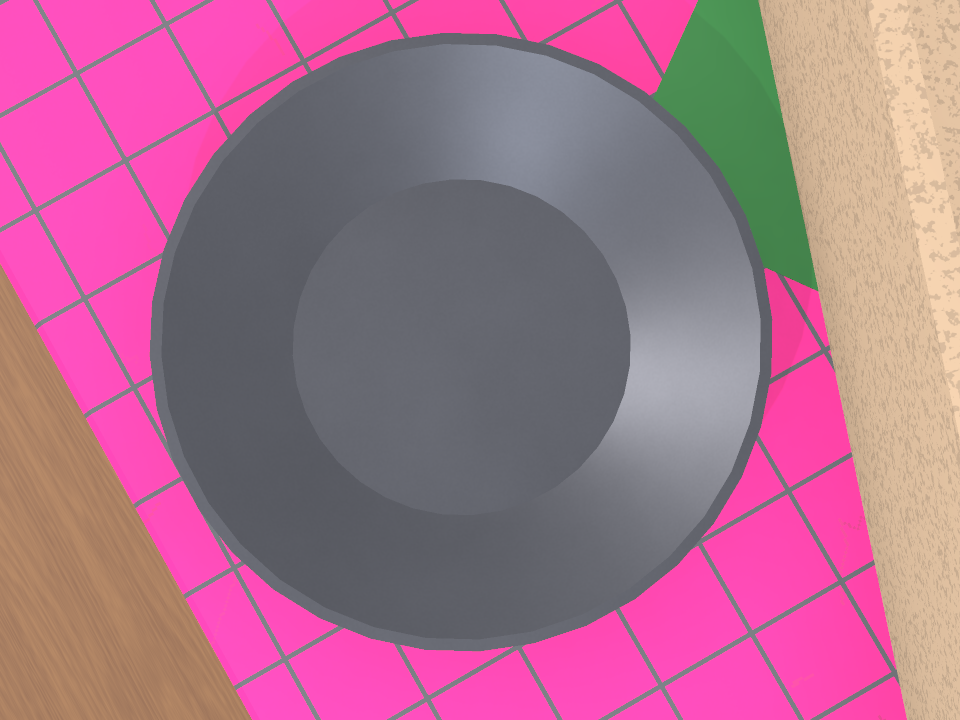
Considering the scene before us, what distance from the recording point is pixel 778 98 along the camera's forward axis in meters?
0.565

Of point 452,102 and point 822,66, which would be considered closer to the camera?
point 822,66

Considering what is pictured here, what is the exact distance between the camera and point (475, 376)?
553mm

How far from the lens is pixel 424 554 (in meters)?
0.542

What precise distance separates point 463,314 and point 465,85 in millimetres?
60

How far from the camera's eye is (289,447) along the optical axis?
1.794 ft

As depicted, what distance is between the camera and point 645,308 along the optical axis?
553mm

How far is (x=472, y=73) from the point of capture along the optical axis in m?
0.546

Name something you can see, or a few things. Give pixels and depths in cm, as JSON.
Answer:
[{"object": "plate", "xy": [461, 342], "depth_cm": 55.4}]

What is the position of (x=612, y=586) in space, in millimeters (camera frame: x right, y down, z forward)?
(34, 57, 530)

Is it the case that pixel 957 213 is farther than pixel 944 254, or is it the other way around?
pixel 957 213

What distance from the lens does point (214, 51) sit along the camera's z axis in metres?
0.566

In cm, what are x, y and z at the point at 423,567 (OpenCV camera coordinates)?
(-1.5, 5.3, 54.0)

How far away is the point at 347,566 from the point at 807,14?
18.0cm

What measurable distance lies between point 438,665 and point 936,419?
0.161m

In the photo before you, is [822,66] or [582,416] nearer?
[822,66]

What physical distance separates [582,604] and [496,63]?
0.141 m

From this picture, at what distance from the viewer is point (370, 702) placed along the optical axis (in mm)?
548
